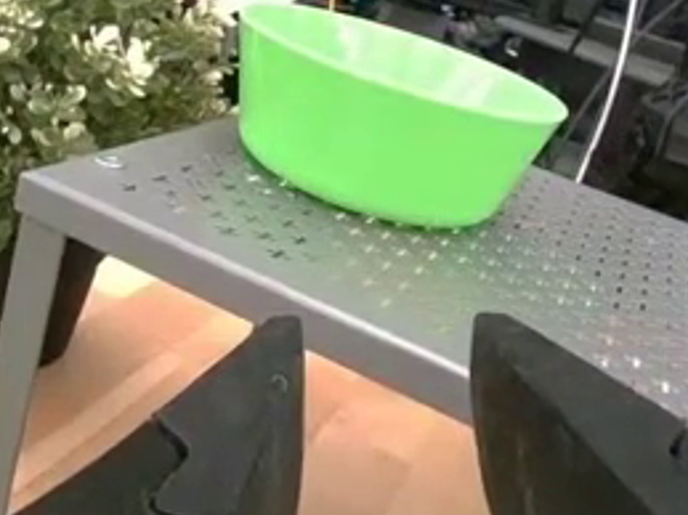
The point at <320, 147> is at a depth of 26.6 cm.
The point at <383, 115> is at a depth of 25.9 cm.
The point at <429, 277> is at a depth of 24.7 cm.
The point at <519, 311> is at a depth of 24.4 cm.
